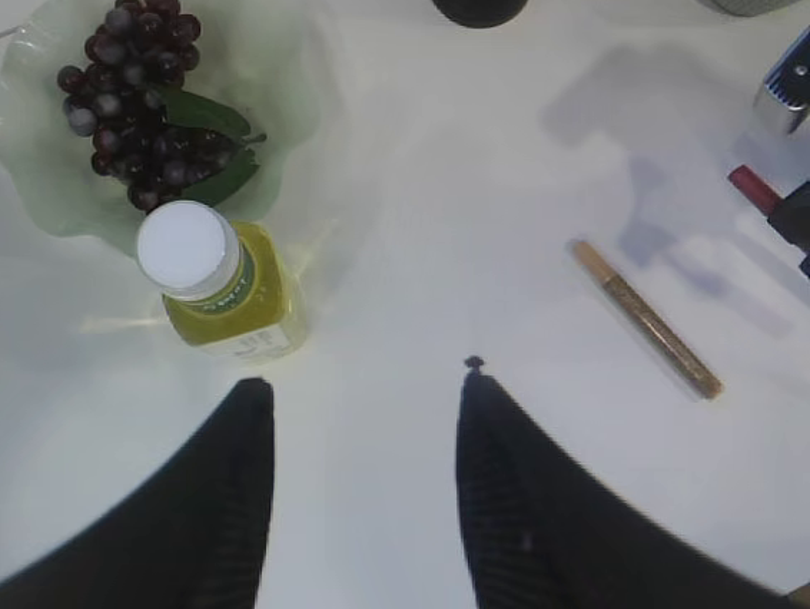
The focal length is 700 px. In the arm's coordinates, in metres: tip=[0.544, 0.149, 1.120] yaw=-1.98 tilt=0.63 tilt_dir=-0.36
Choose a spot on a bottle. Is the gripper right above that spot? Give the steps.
Bottle: at (218, 281)
Spot straight below the gripper: (375, 430)
Gap right in the image ≈ -0.067 m
Gap up in the image ≈ 0.061 m
Image right, in the arm's axes = (cos(yaw), sin(yaw)) = (cos(-1.98), sin(-1.98)) = (-0.398, -0.917)
Image up, in the arm's axes = (-sin(yaw), cos(yaw)) = (0.917, -0.398)
Move = gap right × image right + gap up × image up = -0.067 × (-0.398, -0.917) + 0.061 × (0.917, -0.398) = (0.083, 0.037) m
Target = tip + move = (0.544, 0.149) + (0.083, 0.037) = (0.627, 0.186) m
Distance to move = √(0.083² + 0.037²) = 0.091 m
Lined up (within 0.02 m)? 0.091 ≥ 0.02, so no
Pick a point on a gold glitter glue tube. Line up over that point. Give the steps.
Gold glitter glue tube: at (646, 320)
Spot straight below the gripper: (375, 430)
Gap right in the image ≈ 0.180 m
Gap up in the image ≈ 0.074 m
Image right, in the arm's axes = (cos(yaw), sin(yaw)) = (cos(-1.98), sin(-1.98)) = (-0.398, -0.917)
Image up, in the arm's axes = (-sin(yaw), cos(yaw)) = (0.917, -0.398)
Move = gap right × image right + gap up × image up = 0.180 × (-0.398, -0.917) + 0.074 × (0.917, -0.398) = (-0.004, -0.195) m
Target = tip + move = (0.544, 0.149) + (-0.004, -0.195) = (0.540, -0.046) m
Distance to move = √((-0.004)² + (-0.195)²) = 0.195 m
Lined up already (within 0.02 m)? 0.195 ≥ 0.02, so no
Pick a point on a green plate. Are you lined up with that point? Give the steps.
Green plate: at (39, 172)
Spot straight below the gripper: (375, 430)
Gap right in the image ≈ -0.226 m
Gap up in the image ≈ 0.166 m
Image right, in the arm's axes = (cos(yaw), sin(yaw)) = (cos(-1.98), sin(-1.98)) = (-0.398, -0.917)
Image up, in the arm's axes = (-sin(yaw), cos(yaw)) = (0.917, -0.398)
Move = gap right × image right + gap up × image up = -0.226 × (-0.398, -0.917) + 0.166 × (0.917, -0.398) = (0.242, 0.141) m
Target = tip + move = (0.544, 0.149) + (0.242, 0.141) = (0.786, 0.290) m
Distance to move = √(0.242² + 0.141²) = 0.280 m
Lined up (within 0.02 m)? 0.280 ≥ 0.02, so no
